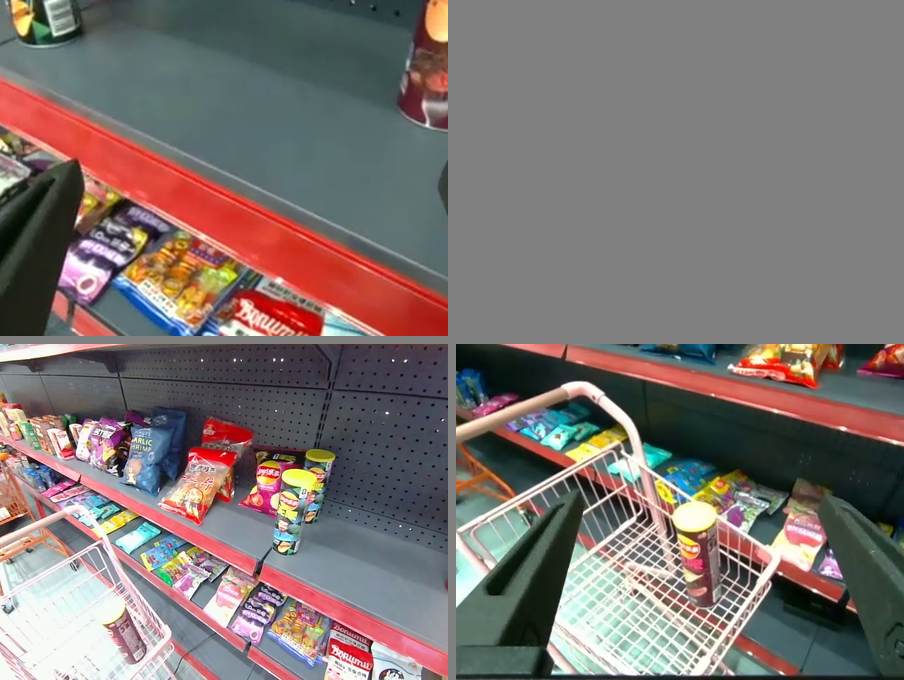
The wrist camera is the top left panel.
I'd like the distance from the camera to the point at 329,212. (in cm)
About 27 centimetres.

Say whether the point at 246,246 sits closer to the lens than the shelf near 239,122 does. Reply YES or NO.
YES

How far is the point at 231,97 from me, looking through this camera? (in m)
About 0.38 metres from the camera.

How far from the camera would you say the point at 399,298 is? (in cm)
The depth is 24 centimetres.

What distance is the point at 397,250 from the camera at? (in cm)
It's roughly 25 centimetres from the lens.

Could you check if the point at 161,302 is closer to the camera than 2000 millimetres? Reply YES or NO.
YES

